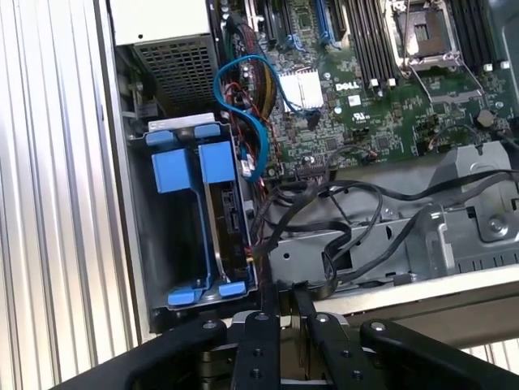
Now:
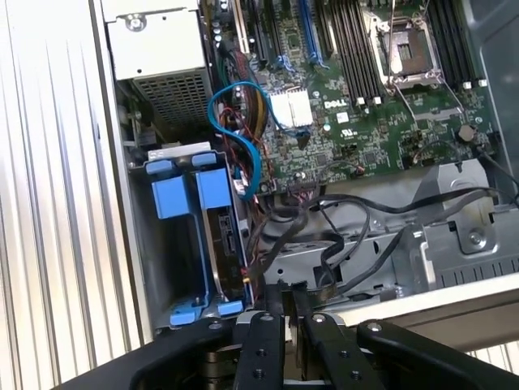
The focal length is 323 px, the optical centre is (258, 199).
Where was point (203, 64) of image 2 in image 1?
[208, 31]
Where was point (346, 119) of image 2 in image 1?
[358, 103]
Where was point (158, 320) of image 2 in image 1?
[156, 300]
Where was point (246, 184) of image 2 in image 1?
[252, 168]
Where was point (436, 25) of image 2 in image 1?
[456, 4]
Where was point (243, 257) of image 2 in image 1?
[247, 236]
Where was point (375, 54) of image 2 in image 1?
[390, 34]
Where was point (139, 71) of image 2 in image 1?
[141, 36]
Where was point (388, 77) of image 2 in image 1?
[403, 59]
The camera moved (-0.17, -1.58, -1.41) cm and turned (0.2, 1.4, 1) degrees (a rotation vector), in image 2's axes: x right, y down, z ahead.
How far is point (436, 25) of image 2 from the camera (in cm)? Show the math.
Match in image 1: (456, 4)
Lens distortion: small
Corrected for the turn = (456, 4) rotated by (-0.2, -1.4, -1) degrees = (442, 5)
Disparity in y = 5 − 25 = -20 px
Pixels from centre = 5 − 199 = -194 px
Depth = (focal length × move down − pixels from centre × move ahead) ÷ disparity = (323 × (-1.58) − (-194) × (-1.41)) ÷ (-20) = (-510.34 − 273.54) ÷ (-20) = -783.88 ÷ (-20) = 39.2 cm
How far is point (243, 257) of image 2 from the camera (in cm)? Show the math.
Match in image 1: (247, 236)
Lens distortion: small
Corrected for the turn = (247, 236) rotated by (-0.2, -1.4, -1) degrees = (240, 237)
Disparity in y = 237 − 257 = -20 px
Pixels from centre = 237 − 199 = 38 px
Depth = (focal length × move down − pixels from centre × move ahead) ÷ disparity = (323 × (-1.58) − 38 × (-1.41)) ÷ (-20) = (-510.34 − (-53.58)) ÷ (-20) = -456.76 ÷ (-20) = 22.8 cm
